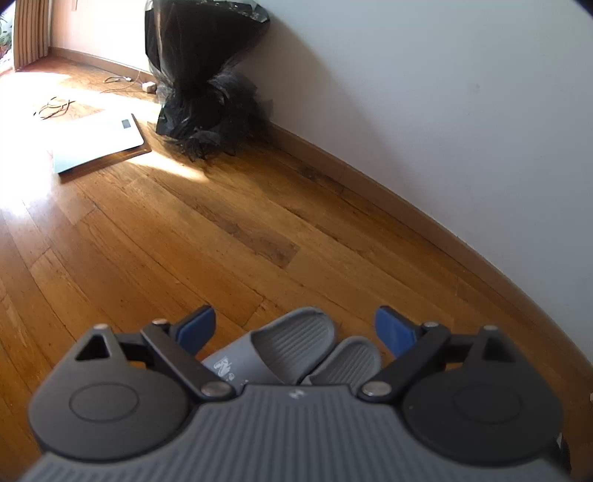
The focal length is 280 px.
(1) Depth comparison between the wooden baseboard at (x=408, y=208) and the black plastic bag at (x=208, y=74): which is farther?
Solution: wooden baseboard
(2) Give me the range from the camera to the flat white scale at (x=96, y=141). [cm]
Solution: 49.1
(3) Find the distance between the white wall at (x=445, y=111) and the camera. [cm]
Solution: 43.6
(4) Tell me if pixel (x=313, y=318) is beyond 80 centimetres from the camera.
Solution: No.
